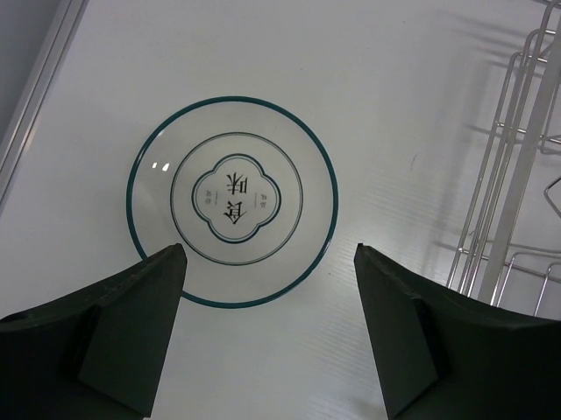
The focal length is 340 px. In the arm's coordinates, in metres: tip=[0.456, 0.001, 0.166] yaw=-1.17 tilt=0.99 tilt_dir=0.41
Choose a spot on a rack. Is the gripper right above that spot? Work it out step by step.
Rack: pixel (521, 258)
Where the gripper would land: (277, 252)
Error right in the picture ≈ 0.208 m
Error up in the picture ≈ -0.007 m
Picture right, in the arm's axes = (cos(yaw), sin(yaw)) = (cos(-1.17), sin(-1.17)) = (0.390, -0.921)
Picture up, in the arm's axes = (-sin(yaw), cos(yaw)) = (0.921, 0.390)
Move = error right * picture right + error up * picture up = 0.208 * (0.390, -0.921) + (-0.007) * (0.921, 0.390) = (0.075, -0.194) m
Target = tip + move = (0.456, 0.001) + (0.075, -0.194) = (0.531, -0.193) m
Distance to move = sqrt(0.075^2 + (-0.194)^2) = 0.208 m
Lined up (within 0.02 m)? 0.208 >= 0.02, so no
